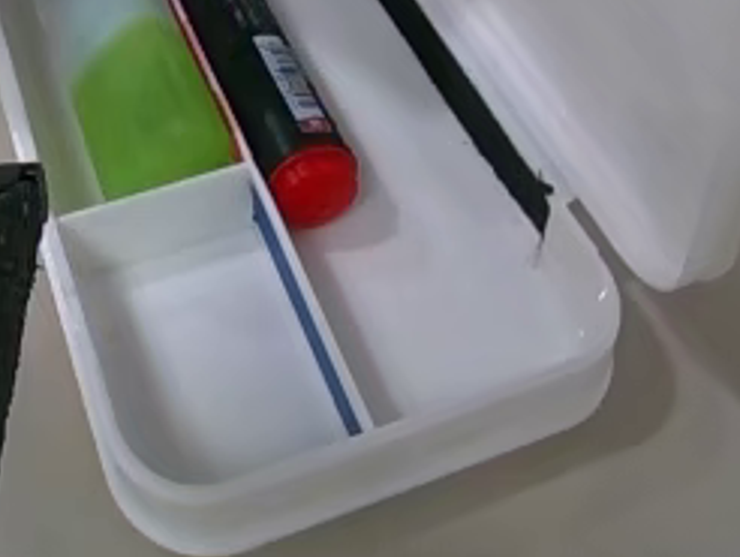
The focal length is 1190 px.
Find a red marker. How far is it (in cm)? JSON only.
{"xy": [236, 34], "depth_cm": 23.4}
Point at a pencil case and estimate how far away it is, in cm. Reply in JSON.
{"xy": [401, 136], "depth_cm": 23.7}
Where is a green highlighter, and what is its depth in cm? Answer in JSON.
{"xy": [97, 34], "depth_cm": 23.4}
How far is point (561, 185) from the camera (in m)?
0.207
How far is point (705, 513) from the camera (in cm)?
17.9
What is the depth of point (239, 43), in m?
0.232
